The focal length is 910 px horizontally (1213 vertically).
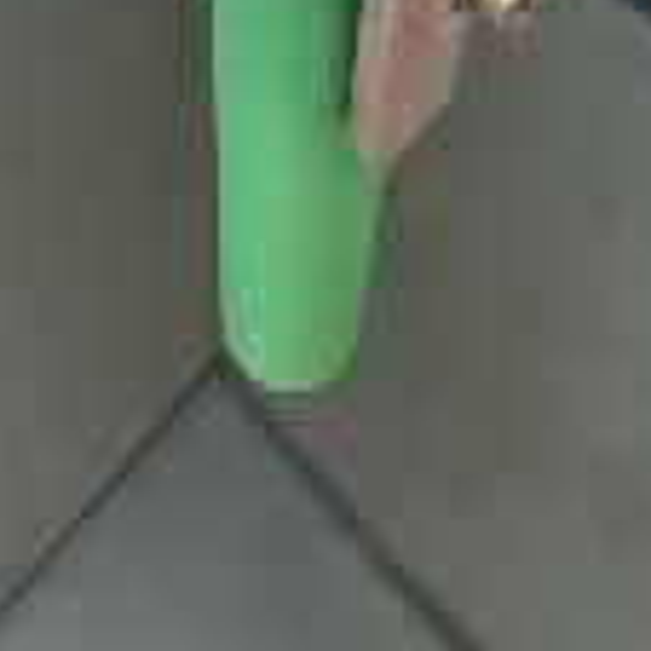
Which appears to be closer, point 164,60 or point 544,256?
point 544,256

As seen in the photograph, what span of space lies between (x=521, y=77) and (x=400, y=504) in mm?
146

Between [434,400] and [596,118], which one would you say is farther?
[434,400]

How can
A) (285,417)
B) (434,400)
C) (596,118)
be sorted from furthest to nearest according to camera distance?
1. (285,417)
2. (434,400)
3. (596,118)

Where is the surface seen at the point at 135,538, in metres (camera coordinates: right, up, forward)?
(-0.087, -0.073, 0.416)

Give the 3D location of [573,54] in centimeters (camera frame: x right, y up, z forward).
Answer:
(9.9, 8.2, 36.4)

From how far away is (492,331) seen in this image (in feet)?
1.259

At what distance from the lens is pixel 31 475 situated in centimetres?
39.6

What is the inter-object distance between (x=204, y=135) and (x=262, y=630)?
0.173m

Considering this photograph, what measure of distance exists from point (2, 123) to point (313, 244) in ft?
0.812

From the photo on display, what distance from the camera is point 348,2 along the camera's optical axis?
0.131 m

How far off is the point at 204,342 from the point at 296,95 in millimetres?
305

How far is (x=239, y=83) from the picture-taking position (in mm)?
149

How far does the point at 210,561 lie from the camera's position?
414mm

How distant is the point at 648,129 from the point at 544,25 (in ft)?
0.169

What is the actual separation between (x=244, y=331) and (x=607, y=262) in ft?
0.684

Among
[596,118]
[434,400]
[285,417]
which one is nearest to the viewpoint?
[596,118]

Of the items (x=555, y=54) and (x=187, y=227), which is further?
(x=187, y=227)

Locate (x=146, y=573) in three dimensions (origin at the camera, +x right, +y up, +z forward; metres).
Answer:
(-0.081, -0.083, 0.410)

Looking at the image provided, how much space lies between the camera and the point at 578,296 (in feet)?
1.208

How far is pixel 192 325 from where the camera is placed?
1.433 feet

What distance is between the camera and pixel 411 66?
13.1cm

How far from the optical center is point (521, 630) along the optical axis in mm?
385
